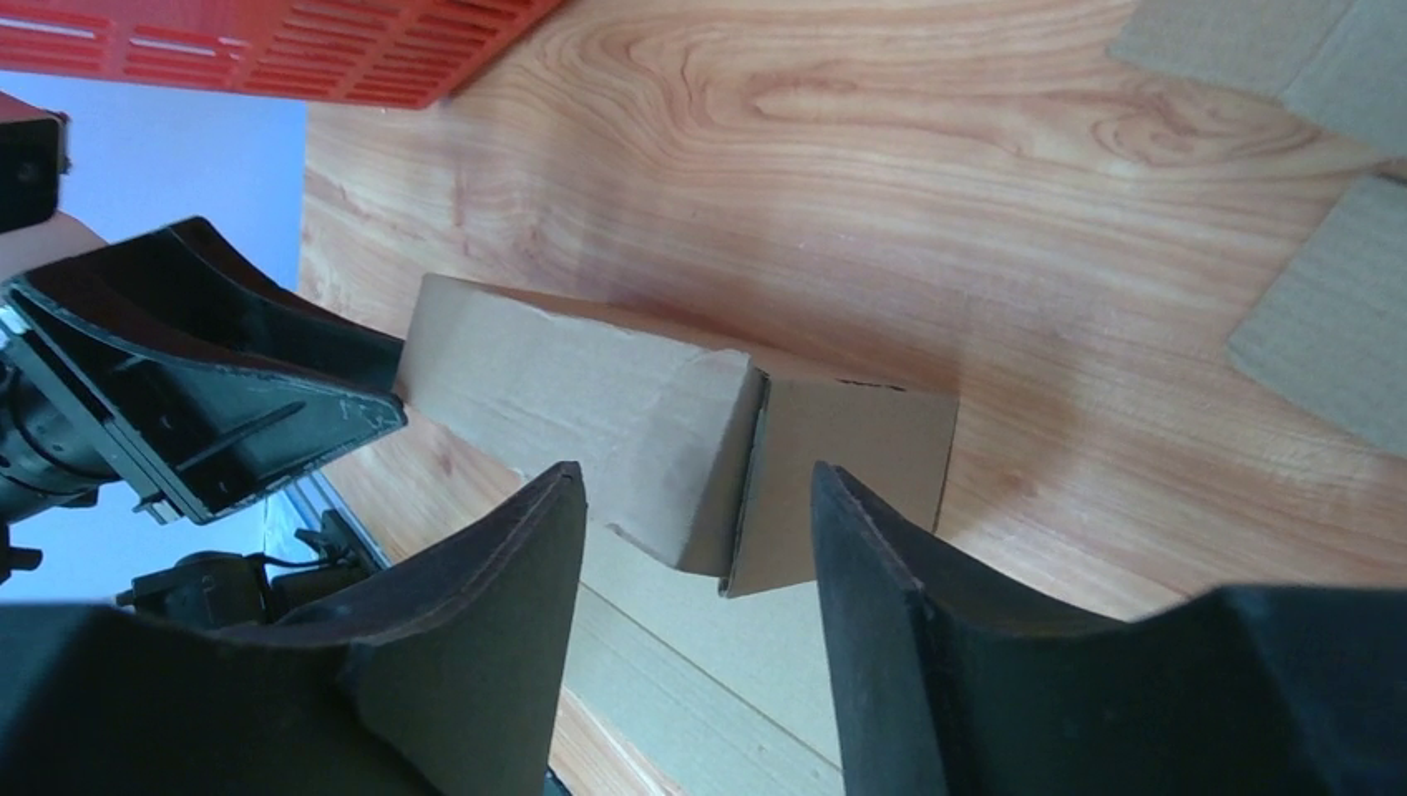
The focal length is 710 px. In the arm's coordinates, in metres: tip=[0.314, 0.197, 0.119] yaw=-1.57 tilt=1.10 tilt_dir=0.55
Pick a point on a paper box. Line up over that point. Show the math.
Paper box: pixel (696, 418)
Where the gripper would land: (694, 476)
Gap right in the image ≈ -0.004 m
Gap up in the image ≈ 0.012 m
Image right, in the arm's axes = (cos(yaw), sin(yaw)) = (cos(-1.57), sin(-1.57)) = (0.001, -1.000)
Image up, in the arm's axes = (-sin(yaw), cos(yaw)) = (1.000, 0.001)
Move = gap right × image right + gap up × image up = -0.004 × (0.001, -1.000) + 0.012 × (1.000, 0.001) = (0.012, 0.004) m
Goal = tip + move = (0.314, 0.197) + (0.012, 0.004) = (0.326, 0.201) m
Distance to move = √(0.012² + 0.004²) = 0.013 m
Lined up before moving (within 0.02 m)? 0.013 < 0.02, so yes
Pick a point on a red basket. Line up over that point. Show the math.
Red basket: pixel (334, 50)
Where the gripper would land: (694, 476)
Gap right in the image ≈ -0.266 m
Gap up in the image ≈ 0.186 m
Image right, in the arm's axes = (cos(yaw), sin(yaw)) = (cos(-1.57), sin(-1.57)) = (0.001, -1.000)
Image up, in the arm's axes = (-sin(yaw), cos(yaw)) = (1.000, 0.001)
Move = gap right × image right + gap up × image up = -0.266 × (0.001, -1.000) + 0.186 × (1.000, 0.001) = (0.186, 0.266) m
Goal = tip + move = (0.314, 0.197) + (0.186, 0.266) = (0.500, 0.463) m
Distance to move = √(0.186² + 0.266²) = 0.325 m
Lined up before moving (within 0.02 m)? 0.325 ≥ 0.02, so no
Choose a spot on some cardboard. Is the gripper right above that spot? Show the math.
Cardboard: pixel (1316, 344)
Where the gripper would land: (694, 476)
Gap right in the image ≈ 0.095 m
Gap up in the image ≈ 0.028 m
Image right, in the arm's axes = (cos(yaw), sin(yaw)) = (cos(-1.57), sin(-1.57)) = (0.001, -1.000)
Image up, in the arm's axes = (-sin(yaw), cos(yaw)) = (1.000, 0.001)
Move = gap right × image right + gap up × image up = 0.095 × (0.001, -1.000) + 0.028 × (1.000, 0.001) = (0.028, -0.095) m
Goal = tip + move = (0.314, 0.197) + (0.028, -0.095) = (0.342, 0.102) m
Distance to move = √(0.028² + (-0.095)²) = 0.099 m
Lined up (within 0.02 m)? 0.099 ≥ 0.02, so no
